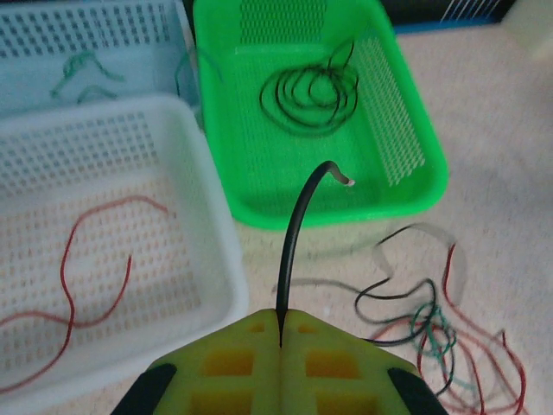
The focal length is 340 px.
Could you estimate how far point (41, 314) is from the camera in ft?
1.151

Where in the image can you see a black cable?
(292, 238)

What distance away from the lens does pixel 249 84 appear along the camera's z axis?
0.513 metres

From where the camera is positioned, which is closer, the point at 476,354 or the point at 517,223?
the point at 476,354

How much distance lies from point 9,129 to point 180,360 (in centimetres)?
37.6

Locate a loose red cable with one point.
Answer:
(64,267)

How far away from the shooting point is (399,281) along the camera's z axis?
1.378ft

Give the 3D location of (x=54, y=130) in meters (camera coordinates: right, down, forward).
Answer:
(-0.232, -0.079, 0.348)

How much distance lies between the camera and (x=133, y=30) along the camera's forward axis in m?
0.491

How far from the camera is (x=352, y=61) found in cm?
52.9

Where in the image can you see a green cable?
(73,66)

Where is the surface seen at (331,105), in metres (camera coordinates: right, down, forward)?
(0.083, -0.153, 0.509)

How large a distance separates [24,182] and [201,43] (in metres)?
0.264

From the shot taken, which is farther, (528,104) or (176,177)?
(528,104)

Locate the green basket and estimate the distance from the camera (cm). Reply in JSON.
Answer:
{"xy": [406, 186], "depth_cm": 41.8}

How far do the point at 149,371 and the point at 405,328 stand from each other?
15.53 inches

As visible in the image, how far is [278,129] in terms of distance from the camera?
485 mm

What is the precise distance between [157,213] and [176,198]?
3.0cm

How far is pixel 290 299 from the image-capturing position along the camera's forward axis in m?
0.396

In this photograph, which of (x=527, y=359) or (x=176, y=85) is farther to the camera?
(x=176, y=85)

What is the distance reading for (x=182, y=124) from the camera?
35.9 cm
